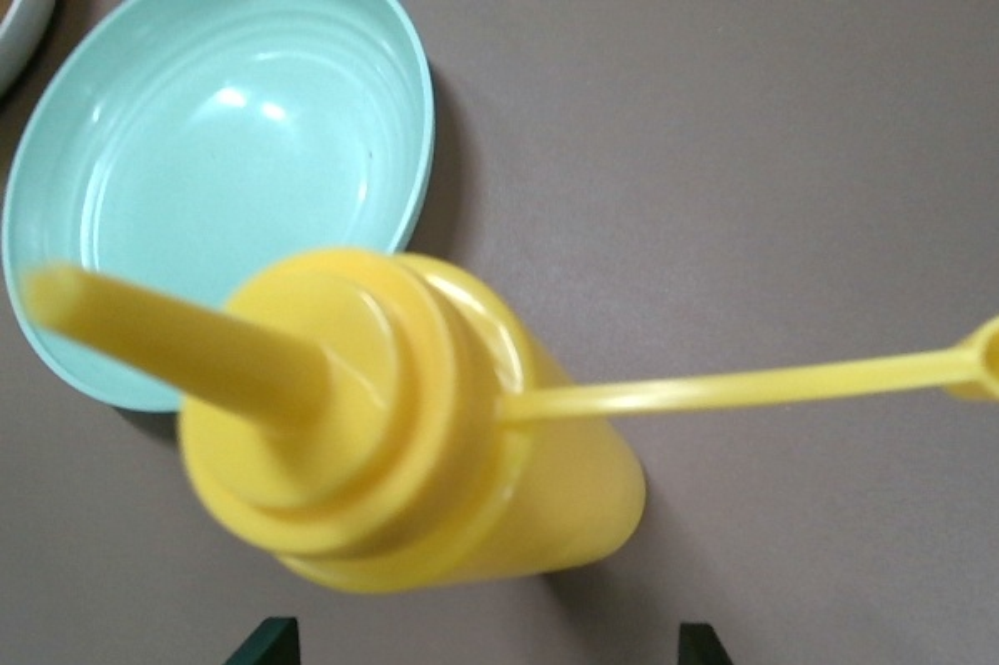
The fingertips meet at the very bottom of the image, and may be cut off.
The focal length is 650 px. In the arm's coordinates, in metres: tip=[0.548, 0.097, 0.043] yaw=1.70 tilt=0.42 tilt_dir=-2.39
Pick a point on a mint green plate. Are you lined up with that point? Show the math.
Mint green plate: pixel (212, 140)
Going straight down, the gripper lands at: (542, 617)
Offset right in the picture ≈ -0.146 m
Offset up in the picture ≈ 0.199 m
Picture right, in the arm's axes = (cos(yaw), sin(yaw)) = (cos(1.70), sin(1.70)) = (-0.129, 0.992)
Picture up, in the arm's axes = (-sin(yaw), cos(yaw)) = (-0.992, -0.129)
Move = offset right × picture right + offset up × picture up = -0.146 × (-0.129, 0.992) + 0.199 × (-0.992, -0.129) = (-0.179, -0.171) m
Target = tip + move = (0.548, 0.097) + (-0.179, -0.171) = (0.369, -0.074) m
Length of the move = √((-0.179)² + (-0.171)²) = 0.248 m
Lined up (within 0.02 m)? 0.248 ≥ 0.02, so no
